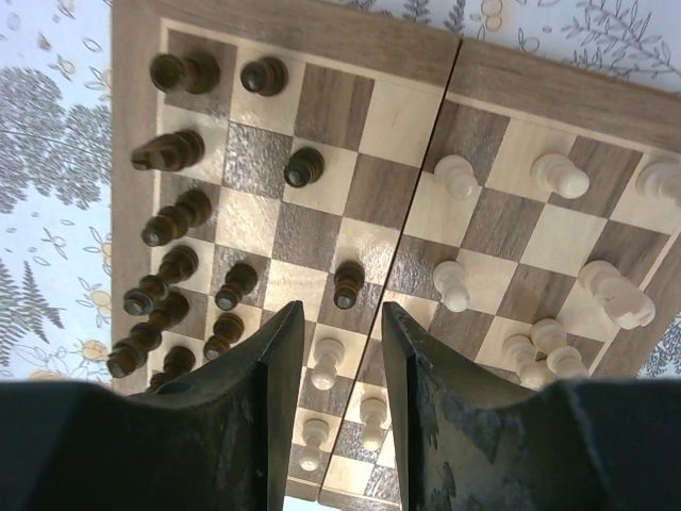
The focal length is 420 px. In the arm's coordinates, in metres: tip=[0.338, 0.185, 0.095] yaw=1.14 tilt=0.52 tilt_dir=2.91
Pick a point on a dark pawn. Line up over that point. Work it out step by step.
Dark pawn: at (263, 77)
Spot straight below the gripper: (355, 256)
Gap right in the image ≈ -0.031 m
Gap up in the image ≈ 0.080 m
Image right, in the arm's axes = (cos(yaw), sin(yaw)) = (cos(1.14), sin(1.14)) = (0.418, 0.909)
Image up, in the arm's axes = (-sin(yaw), cos(yaw)) = (-0.909, 0.418)
Move = gap right × image right + gap up × image up = -0.031 × (0.418, 0.909) + 0.080 × (-0.909, 0.418) = (-0.086, 0.005) m
Target = tip + move = (0.338, 0.185) + (-0.086, 0.005) = (0.252, 0.190) m
Length of the move = √((-0.086)² + 0.005²) = 0.086 m
Lined up to begin with (within 0.02 m)? 0.086 ≥ 0.02, so no
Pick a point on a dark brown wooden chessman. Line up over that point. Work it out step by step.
Dark brown wooden chessman: at (129, 356)
Spot straight below the gripper: (355, 256)
Gap right in the image ≈ -0.095 m
Gap up in the image ≈ -0.032 m
Image right, in the arm's axes = (cos(yaw), sin(yaw)) = (cos(1.14), sin(1.14)) = (0.418, 0.909)
Image up, in the arm's axes = (-sin(yaw), cos(yaw)) = (-0.909, 0.418)
Move = gap right × image right + gap up × image up = -0.095 × (0.418, 0.909) + (-0.032) × (-0.909, 0.418) = (-0.011, -0.100) m
Target = tip + move = (0.338, 0.185) + (-0.011, -0.100) = (0.327, 0.085) m
Length of the move = √((-0.011)² + (-0.100)²) = 0.101 m
Lined up to begin with (within 0.02 m)? 0.101 ≥ 0.02, so no
